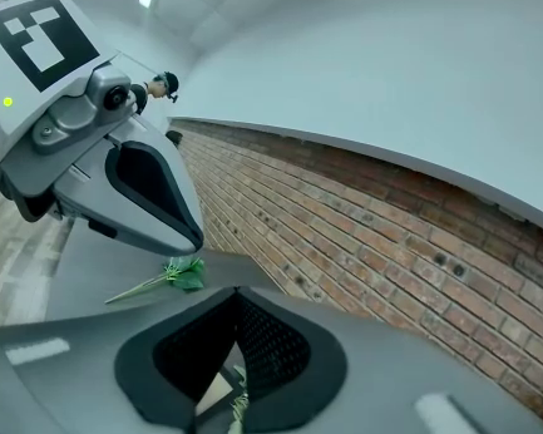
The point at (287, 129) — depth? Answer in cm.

90.8

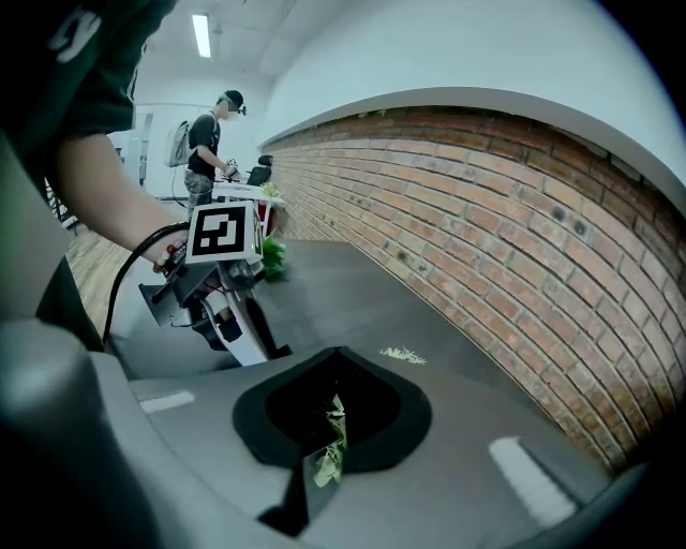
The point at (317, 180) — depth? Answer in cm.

107.8

